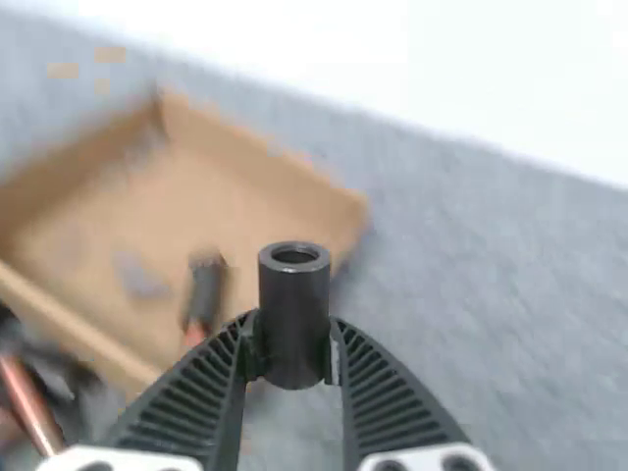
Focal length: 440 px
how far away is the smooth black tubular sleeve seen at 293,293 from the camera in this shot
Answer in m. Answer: 0.110 m.
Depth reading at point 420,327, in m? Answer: 0.287 m.
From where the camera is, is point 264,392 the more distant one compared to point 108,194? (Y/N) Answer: N.
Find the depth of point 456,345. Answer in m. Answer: 0.283 m.
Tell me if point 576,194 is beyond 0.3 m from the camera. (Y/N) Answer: Y.
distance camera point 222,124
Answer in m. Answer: 0.320 m.
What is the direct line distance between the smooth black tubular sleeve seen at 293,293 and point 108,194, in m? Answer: 0.240 m.
